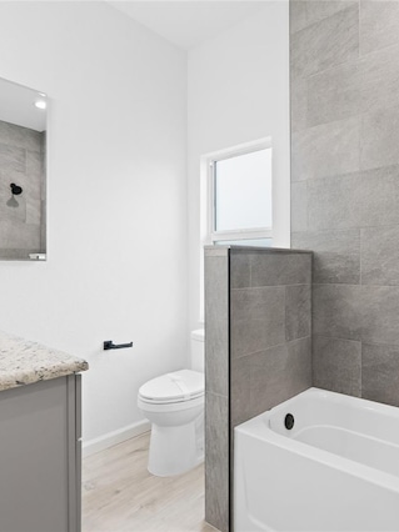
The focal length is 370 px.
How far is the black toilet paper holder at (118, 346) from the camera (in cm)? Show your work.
Opposite edges: (102, 345), (133, 345)
True size ≈ 20.3 cm
Size in the image = 133 − 102 = 31 px
Distance = focal length × true size ÷ size in the image = 370 × 20.3 ÷ 31 = 242.3 cm
